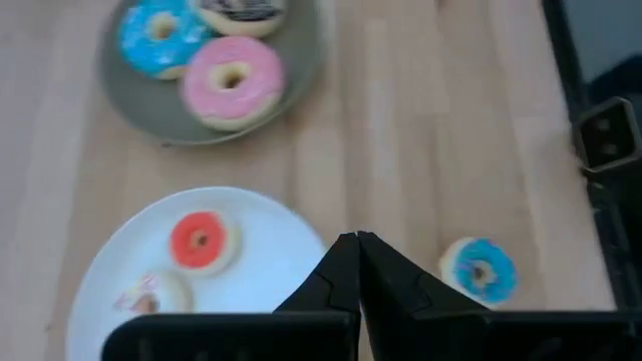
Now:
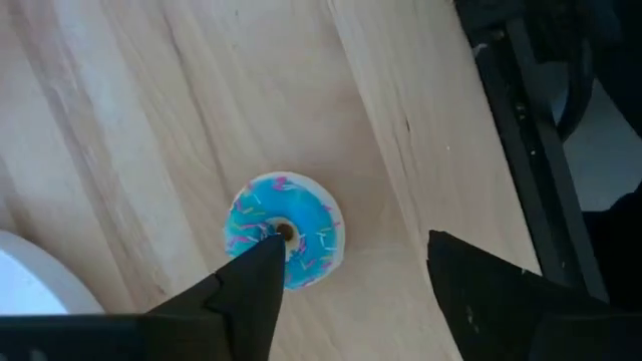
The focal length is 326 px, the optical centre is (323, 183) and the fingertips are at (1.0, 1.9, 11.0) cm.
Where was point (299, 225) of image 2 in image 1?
[497, 268]
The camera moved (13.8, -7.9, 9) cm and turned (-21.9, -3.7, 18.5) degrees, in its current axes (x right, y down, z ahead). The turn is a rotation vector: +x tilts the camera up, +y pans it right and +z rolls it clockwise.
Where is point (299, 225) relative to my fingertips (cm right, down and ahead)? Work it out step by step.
In image 1: (497, 268)
Lens distortion: small
With the camera's turn undone = (497, 268) rotated by (21.9, 3.7, -18.5) degrees = (525, 78)
Disparity in x = 525 - 299 = 226 px
Pixels from centre = 525 - 323 = 202 px
Depth = (focal length * move right - pixels from centre * move ahead) / disparity = (326 * 13.8 - 202 * 9) / 226 = (4498.8 - 1818) / 226 = 2680.8 / 226 = 11.9 cm
Right of the camera = (x - centre x) * depth / focal length = (299 - 323) * 11.9 / 326 = -0.9 cm
Down from the camera = (y - centre y) * depth / focal length = (225 - 183) * 11.9 / 326 = 1.5 cm
Offset = (right, down, depth) - fingertips = (-0.9, 1.5, 11.9) - (1.0, 1.9, 11.0) = (-1.9, -0.4, 0.9) cm
Between the fingers? maybe
